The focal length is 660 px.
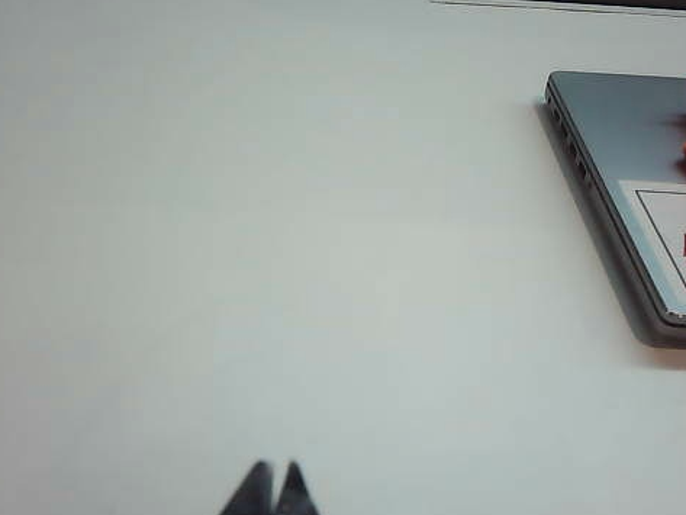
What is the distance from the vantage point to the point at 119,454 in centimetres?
23.1

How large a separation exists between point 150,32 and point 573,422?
1.408 feet

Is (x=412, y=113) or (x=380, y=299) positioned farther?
(x=412, y=113)

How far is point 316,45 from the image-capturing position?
511mm

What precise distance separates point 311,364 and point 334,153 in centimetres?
16.2

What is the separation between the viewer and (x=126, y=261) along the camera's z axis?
30.5cm

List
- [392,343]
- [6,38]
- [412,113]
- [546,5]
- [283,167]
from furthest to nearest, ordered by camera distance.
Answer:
[546,5] → [6,38] → [412,113] → [283,167] → [392,343]

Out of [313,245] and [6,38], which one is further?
[6,38]

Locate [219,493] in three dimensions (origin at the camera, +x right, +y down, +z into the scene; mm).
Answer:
(-41, 78, 221)

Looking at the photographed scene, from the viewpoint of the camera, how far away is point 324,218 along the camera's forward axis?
1.113ft

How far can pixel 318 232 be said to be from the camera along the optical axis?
32.9 centimetres

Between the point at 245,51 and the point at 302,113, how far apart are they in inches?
4.25

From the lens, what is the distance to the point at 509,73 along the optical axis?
19.33 inches

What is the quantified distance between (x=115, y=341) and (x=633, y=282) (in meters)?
0.225

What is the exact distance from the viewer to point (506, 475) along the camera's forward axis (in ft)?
0.762

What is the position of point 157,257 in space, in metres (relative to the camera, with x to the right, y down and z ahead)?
(-0.087, 0.000, 0.308)

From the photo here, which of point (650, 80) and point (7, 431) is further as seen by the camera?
point (650, 80)

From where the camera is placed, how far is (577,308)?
0.298 metres

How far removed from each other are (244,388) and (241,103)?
234 millimetres

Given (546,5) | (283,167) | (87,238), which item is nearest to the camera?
(87,238)

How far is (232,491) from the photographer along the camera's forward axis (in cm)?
22.3

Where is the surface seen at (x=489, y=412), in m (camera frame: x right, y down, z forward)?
(0.055, 0.058, 0.252)

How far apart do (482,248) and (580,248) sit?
1.99 inches
